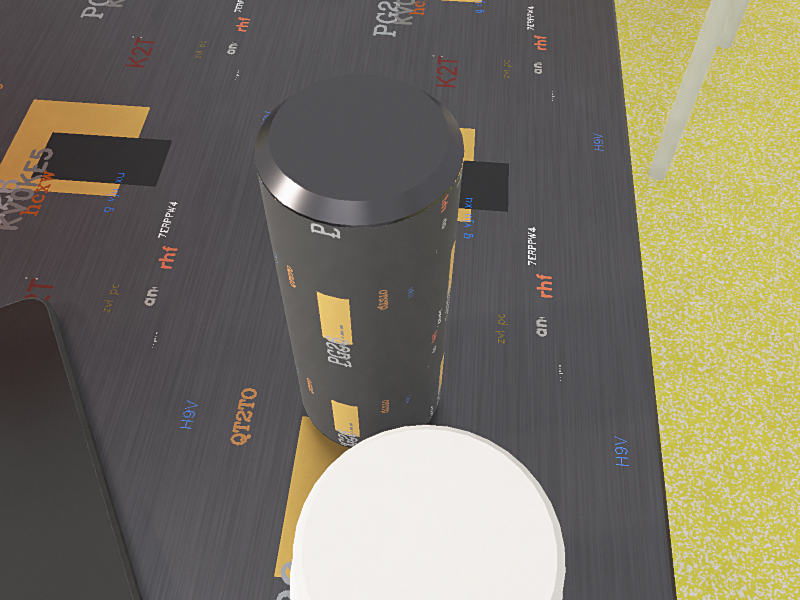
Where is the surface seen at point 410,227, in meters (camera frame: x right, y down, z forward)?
(0.003, -0.018, 0.194)

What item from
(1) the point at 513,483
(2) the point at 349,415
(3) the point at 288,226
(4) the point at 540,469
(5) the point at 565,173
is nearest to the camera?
(1) the point at 513,483

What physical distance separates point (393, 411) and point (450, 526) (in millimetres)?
103

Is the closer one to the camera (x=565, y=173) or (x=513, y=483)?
(x=513, y=483)

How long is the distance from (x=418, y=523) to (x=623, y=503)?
0.141m

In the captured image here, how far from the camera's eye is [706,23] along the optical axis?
3.488 ft

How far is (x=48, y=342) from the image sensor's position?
0.313 metres

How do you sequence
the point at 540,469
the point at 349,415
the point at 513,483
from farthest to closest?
1. the point at 540,469
2. the point at 349,415
3. the point at 513,483

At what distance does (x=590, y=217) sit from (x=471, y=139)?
71 millimetres

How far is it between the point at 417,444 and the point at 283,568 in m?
0.118

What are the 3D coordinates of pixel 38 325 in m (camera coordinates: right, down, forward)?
(-0.142, 0.010, 0.317)

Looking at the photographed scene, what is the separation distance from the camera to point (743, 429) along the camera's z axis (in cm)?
104.3

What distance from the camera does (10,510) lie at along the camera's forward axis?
0.274 meters

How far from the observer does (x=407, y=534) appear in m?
0.167

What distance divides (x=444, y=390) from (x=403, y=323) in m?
0.089

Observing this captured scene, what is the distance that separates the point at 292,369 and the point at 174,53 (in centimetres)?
20.7

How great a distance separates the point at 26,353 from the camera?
12.20 inches

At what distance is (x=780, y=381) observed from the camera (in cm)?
108.4

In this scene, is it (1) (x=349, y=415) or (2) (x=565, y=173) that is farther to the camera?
(2) (x=565, y=173)

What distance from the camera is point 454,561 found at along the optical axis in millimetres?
164

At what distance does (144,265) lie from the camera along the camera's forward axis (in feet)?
1.131

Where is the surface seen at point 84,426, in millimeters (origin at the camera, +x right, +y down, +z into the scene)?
(-115, 46, 293)
